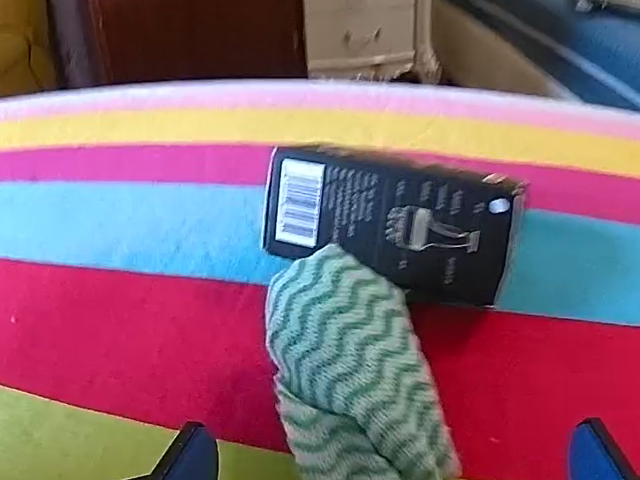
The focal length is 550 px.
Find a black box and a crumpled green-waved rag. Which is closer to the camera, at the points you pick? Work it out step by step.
Black box: at (396, 224), depth ≈ 16.8 cm
Crumpled green-waved rag: at (358, 387), depth ≈ 12.9 cm
Comparison: 12.9 < 16.8
Closer to the camera: crumpled green-waved rag
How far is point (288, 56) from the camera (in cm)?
64.4
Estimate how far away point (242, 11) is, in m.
0.588
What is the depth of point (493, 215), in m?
0.161
